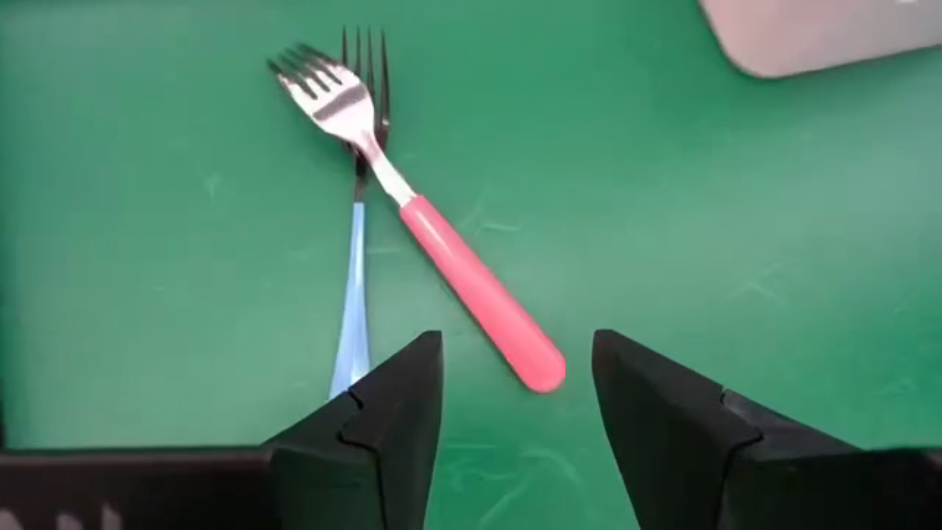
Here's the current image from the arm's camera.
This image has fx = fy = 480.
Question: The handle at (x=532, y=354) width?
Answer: 1.6cm

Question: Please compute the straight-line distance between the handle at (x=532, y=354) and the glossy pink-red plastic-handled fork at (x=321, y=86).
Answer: 14.0cm

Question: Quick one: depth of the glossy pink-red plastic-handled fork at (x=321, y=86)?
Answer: 19.6cm

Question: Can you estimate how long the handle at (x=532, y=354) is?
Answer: 9.7cm

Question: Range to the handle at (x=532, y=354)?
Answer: 19.3cm

